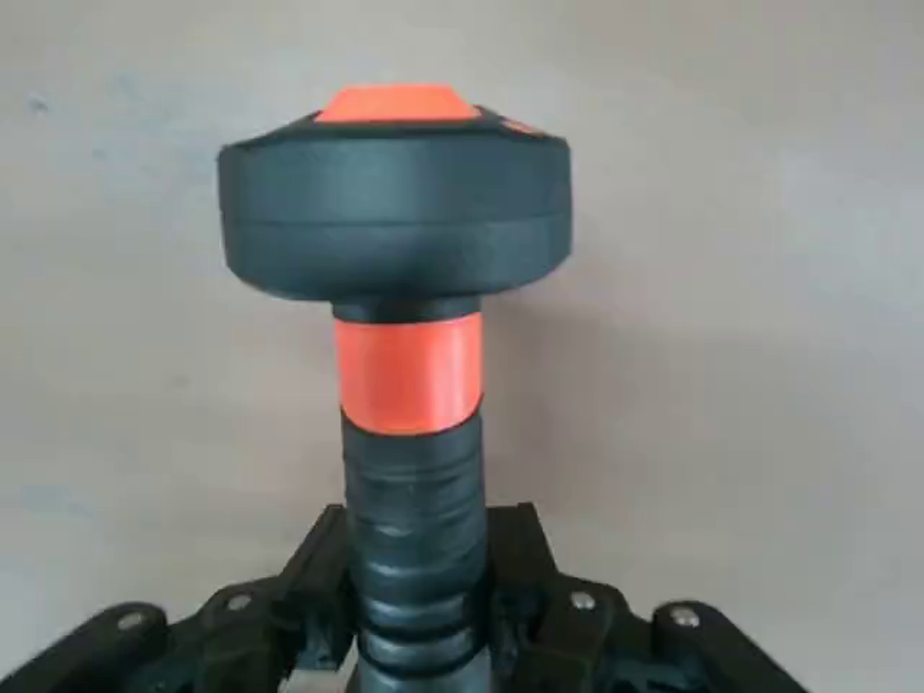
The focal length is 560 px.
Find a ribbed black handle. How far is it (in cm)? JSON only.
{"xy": [415, 487], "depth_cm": 9.8}
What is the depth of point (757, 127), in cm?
25.0
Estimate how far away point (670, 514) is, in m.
0.285
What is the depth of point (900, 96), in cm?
24.9
